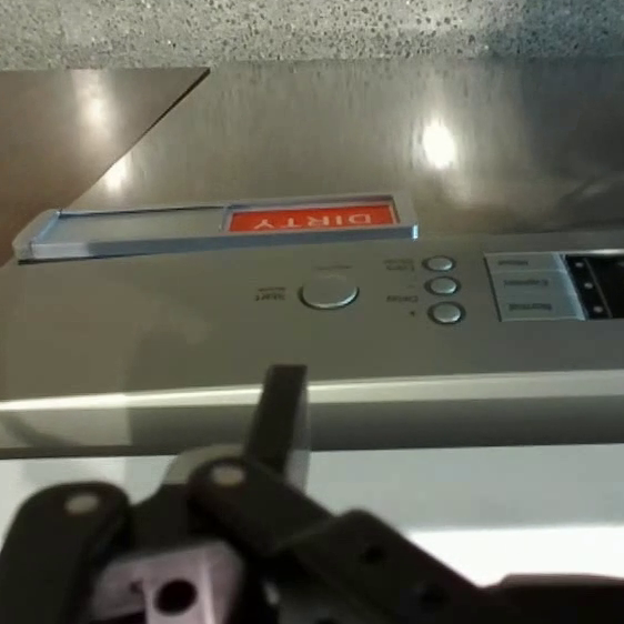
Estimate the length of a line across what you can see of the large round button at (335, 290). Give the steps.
True size ≈ 2.1 cm
Endpoints: (301, 290), (359, 290)
Size in pixels = 359 − 301 = 58 px
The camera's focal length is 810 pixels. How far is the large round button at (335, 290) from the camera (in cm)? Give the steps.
Distance = focal length × true size ÷ size in pixels = 810 × 2.1 ÷ 58 = 29.3 cm
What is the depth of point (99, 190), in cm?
45.9
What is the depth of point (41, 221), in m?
0.37
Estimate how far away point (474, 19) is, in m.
0.96
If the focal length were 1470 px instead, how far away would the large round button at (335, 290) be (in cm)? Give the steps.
Distance = focal length × true size ÷ size in pixels = 1470 × 2.1 ÷ 58 = 53.2 cm
